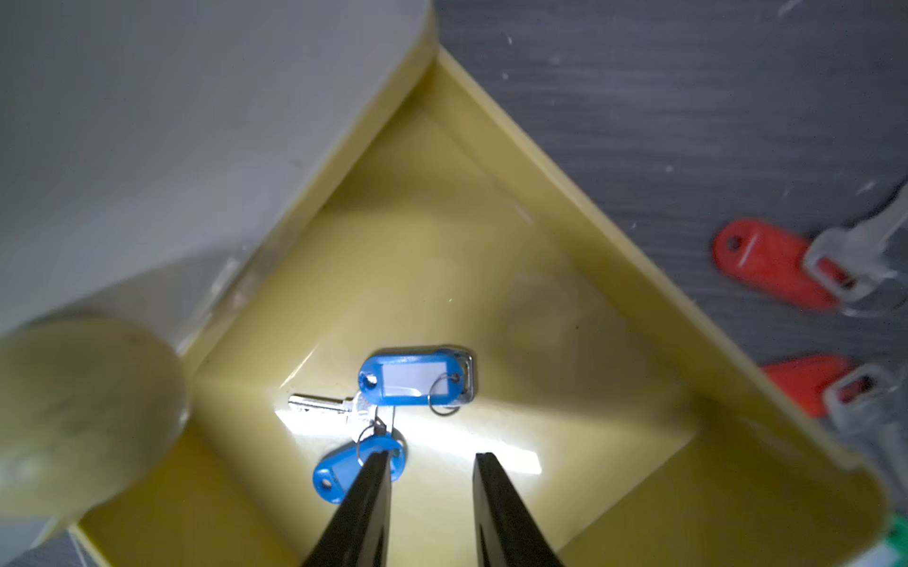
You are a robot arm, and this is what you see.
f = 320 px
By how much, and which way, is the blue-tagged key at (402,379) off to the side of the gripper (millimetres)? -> Left by 18 mm.
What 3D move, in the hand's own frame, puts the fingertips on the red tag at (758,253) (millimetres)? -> Right by 124 mm, then up by 43 mm, then forward by 55 mm.
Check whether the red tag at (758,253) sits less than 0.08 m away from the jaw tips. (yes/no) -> No.
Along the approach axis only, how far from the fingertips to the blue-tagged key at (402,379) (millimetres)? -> 50 mm.
